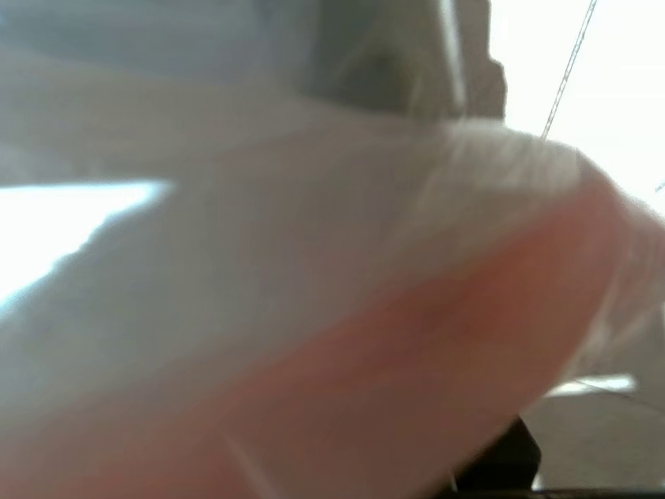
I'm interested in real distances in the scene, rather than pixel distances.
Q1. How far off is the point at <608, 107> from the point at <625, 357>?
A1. 15.3 cm

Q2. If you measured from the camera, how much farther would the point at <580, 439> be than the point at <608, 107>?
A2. 5.2 cm

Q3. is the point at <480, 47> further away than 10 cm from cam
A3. Yes

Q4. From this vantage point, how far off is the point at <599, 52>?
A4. 25.5 cm

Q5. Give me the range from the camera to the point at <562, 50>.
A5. 25.9 cm

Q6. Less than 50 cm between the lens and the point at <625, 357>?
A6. Yes

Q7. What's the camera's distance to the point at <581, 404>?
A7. 30.7 cm

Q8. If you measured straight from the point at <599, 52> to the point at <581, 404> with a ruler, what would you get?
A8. 21.7 cm

